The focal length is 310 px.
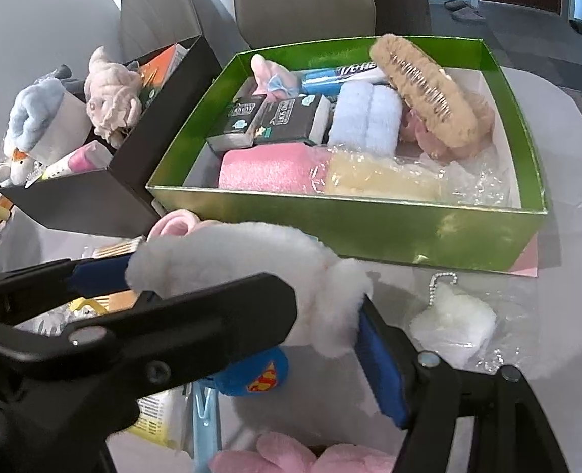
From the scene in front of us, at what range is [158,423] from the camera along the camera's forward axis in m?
0.183

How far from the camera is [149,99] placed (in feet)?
0.784

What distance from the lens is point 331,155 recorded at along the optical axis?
0.677ft

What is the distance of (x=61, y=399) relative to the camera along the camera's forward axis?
0.032 m

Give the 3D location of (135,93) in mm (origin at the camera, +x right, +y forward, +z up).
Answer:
(-141, 235, 131)

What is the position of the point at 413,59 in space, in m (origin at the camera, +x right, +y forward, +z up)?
(0.105, 0.208, 0.140)

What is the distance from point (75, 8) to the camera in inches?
29.80

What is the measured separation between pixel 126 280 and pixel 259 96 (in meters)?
0.229

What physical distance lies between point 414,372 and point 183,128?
0.843 feet

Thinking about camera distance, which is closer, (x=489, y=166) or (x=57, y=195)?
(x=489, y=166)

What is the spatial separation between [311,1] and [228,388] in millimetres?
1049

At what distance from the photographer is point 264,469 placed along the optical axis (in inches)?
5.58

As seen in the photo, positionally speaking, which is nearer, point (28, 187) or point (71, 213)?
point (28, 187)

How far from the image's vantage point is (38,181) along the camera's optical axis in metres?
0.235

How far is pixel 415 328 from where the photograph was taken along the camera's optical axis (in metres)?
0.178

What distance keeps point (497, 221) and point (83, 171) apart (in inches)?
11.60

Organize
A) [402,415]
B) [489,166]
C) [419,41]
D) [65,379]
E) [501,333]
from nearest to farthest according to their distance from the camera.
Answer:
[65,379] < [402,415] < [501,333] < [489,166] < [419,41]

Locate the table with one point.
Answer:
(556, 341)
